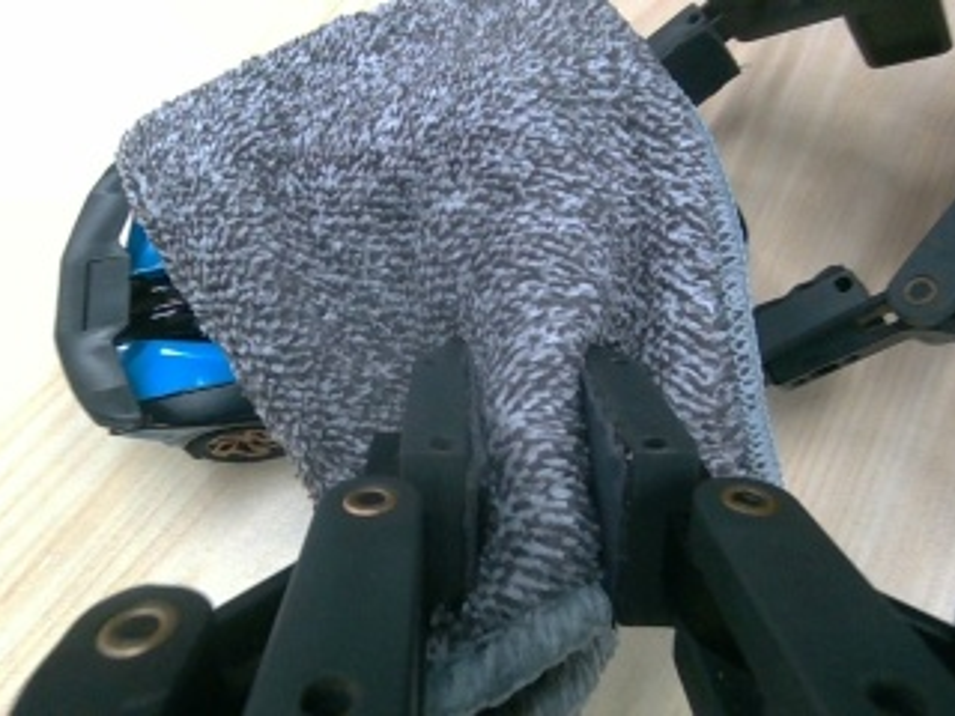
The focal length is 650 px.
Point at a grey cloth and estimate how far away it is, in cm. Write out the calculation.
Pixel: (452, 237)
Opposite edges: (292, 453), (729, 195)
Size in the image = sqrt((729 - 292)**2 + (453 - 195)**2) = 507 px
Actual size ~ 8.0 cm
Depth = focal length * actual size / size in the image = 650 * 8.0 / 507 = 10.3 cm
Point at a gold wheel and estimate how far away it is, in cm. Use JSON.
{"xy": [234, 443], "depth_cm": 13.7}
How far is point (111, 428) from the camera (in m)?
0.118
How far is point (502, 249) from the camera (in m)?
0.100
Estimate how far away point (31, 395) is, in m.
0.158
